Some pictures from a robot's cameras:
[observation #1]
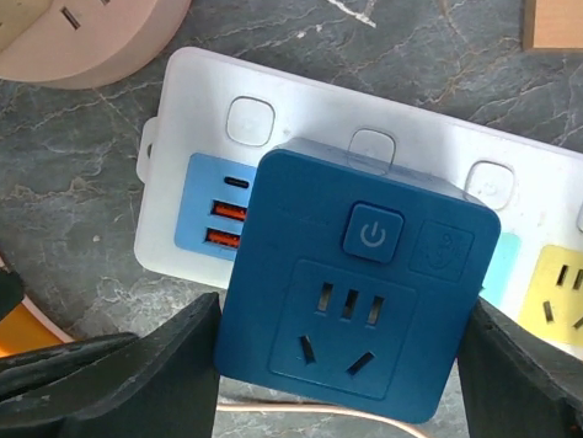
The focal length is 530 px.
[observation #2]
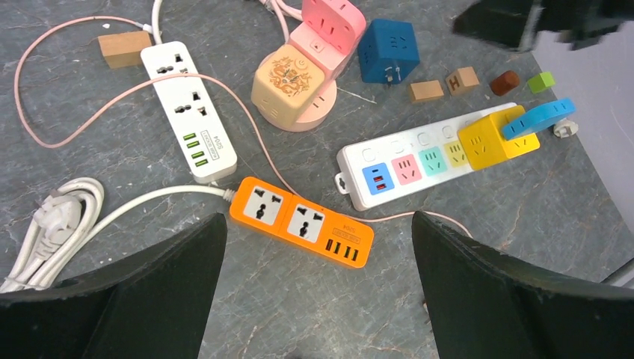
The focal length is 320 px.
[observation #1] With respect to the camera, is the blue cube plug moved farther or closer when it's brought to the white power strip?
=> farther
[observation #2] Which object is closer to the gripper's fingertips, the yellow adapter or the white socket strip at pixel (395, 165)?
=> the white socket strip
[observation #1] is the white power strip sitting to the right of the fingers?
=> yes
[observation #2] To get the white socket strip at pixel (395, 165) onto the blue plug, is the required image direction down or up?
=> up
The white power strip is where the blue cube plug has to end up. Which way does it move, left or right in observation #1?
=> right
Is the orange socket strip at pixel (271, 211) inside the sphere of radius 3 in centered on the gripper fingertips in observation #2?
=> no
